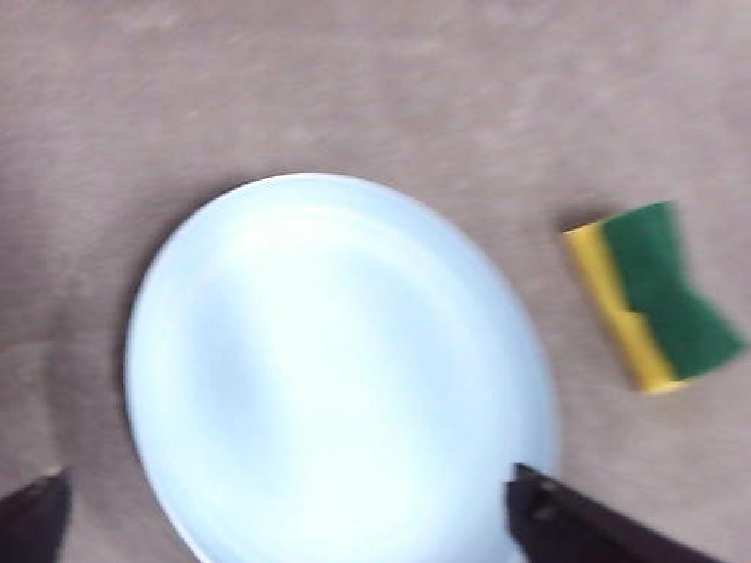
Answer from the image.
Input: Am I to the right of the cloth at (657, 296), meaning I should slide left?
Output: no
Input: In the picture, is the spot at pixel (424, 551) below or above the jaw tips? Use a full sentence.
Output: The spot at pixel (424, 551) appears below the jaw tips in the picture.
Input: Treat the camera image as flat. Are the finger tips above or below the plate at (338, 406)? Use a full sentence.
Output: In the camera image, the finger tips are below the plate at (338, 406).
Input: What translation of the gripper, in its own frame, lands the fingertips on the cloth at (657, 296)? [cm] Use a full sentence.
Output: The fingertips will meet the cloth at (657, 296) after a gripper-frame move of 19.9 centimeters right, 2.7 centimeters down and 23.9 centimeters forward.
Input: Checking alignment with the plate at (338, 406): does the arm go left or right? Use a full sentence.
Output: The lateral correction needed for the plate at (338, 406) is to the right.
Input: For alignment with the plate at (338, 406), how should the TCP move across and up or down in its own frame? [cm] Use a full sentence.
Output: To center the plate at (338, 406) on the tool axis, the gripper moves 2.2 centimeters right and 5.8 centimeters down.
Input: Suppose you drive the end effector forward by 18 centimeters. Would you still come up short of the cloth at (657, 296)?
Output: yes
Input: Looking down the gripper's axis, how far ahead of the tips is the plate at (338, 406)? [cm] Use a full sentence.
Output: The approach-axis offset between the TCP and the plate at (338, 406) is 16.2 centimeters.
